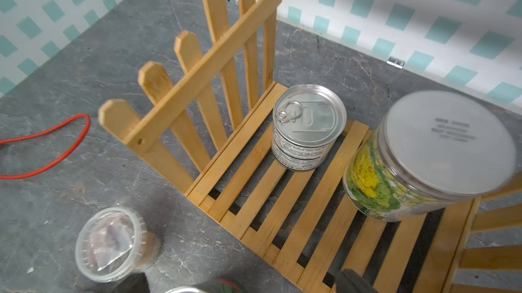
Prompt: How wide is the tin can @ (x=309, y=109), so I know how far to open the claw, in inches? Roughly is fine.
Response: 3

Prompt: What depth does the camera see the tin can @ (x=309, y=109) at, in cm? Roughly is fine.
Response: 22

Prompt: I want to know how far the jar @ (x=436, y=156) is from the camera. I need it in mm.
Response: 151

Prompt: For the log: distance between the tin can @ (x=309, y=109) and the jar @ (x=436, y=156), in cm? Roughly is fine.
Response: 11

